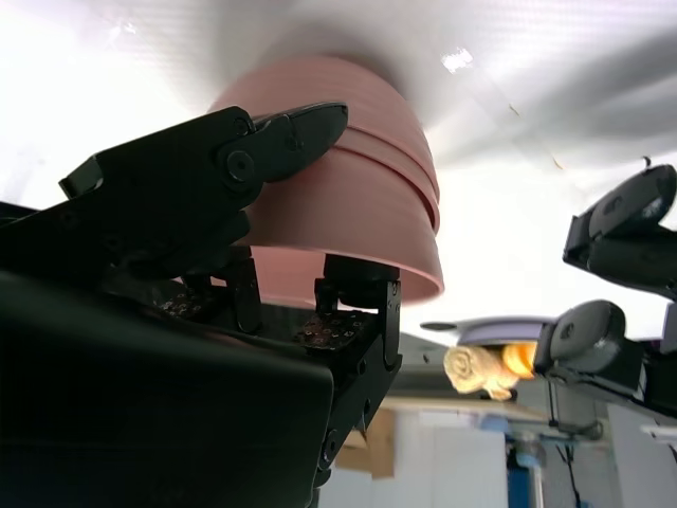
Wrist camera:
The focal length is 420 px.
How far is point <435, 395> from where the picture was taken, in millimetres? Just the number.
1636
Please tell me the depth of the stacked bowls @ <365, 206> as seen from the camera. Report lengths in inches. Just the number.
5.0
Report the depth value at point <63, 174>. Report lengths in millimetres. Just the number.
336
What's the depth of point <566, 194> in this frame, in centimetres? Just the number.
31.0
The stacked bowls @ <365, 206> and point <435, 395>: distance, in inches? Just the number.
64.9
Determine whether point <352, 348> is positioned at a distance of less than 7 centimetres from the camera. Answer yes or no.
no
